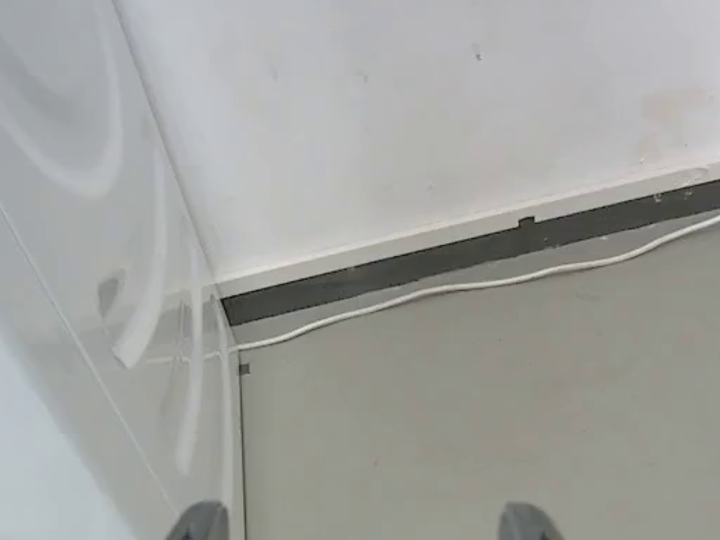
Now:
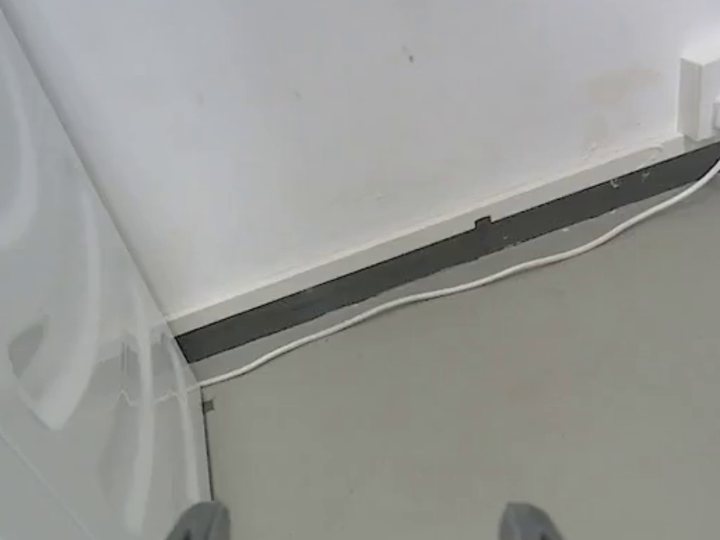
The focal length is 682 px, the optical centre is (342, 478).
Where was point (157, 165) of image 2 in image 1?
[224, 133]
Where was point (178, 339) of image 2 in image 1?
[223, 301]
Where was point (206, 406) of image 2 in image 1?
[242, 369]
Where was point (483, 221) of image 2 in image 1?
[525, 221]
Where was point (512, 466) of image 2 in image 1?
[530, 456]
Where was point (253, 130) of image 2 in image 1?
[320, 109]
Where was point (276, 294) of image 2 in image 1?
[321, 269]
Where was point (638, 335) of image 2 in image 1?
[663, 346]
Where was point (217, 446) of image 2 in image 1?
[250, 408]
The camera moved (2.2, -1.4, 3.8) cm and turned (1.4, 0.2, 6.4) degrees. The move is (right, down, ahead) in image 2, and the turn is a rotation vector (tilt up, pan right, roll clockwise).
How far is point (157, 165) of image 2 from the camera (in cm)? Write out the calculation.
Same point in image 1: (224, 133)
Lens distortion: small
Corrected for the turn = (224, 133) rotated by (-1.4, -0.2, -6.4) degrees = (187, 169)
Disparity in x = 187 − 157 = 30 px
Pixels from centre = 187 − 342 = -155 px
Depth = (focal length × move right − pixels from centre × move ahead) / disparity = (682 × 2.2 − (-155) × 3.8) / 30 = (1500.4 − (-589)) / 30 = 2089.4 / 30 = 69.6 cm
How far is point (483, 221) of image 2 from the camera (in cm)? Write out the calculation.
Same point in image 1: (525, 221)
Lens distortion: small
Corrected for the turn = (525, 221) rotated by (-1.4, -0.2, -6.4) degrees = (492, 222)
Disparity in x = 492 − 483 = 9 px, too small to triangulate
Estimated depth ≈ 81.1 cm
